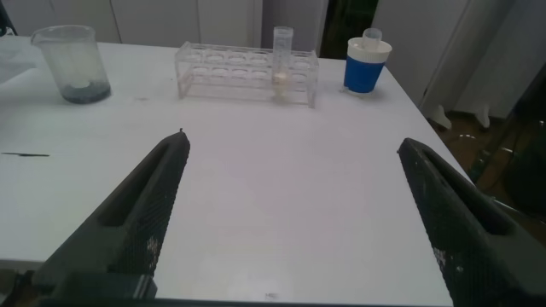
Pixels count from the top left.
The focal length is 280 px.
[request] Has the spot at pixel (397, 84) got more than 0.38 m of space between it and the camera?
a. No
b. Yes
[reply] b
[request] How far from the spot at pixel (397, 84) is the spot at pixel (417, 28)?
a. 0.561 m
b. 1.075 m
[reply] b
[request] How far does the spot at pixel (509, 156) lie from the point of view of this shot?
a. 2.586 m
b. 8.829 m
c. 4.778 m
d. 1.399 m
[reply] d
[request] how far away is the spot at pixel (82, 110) from the camera in this shot
a. 0.439 m
b. 0.877 m
[reply] a
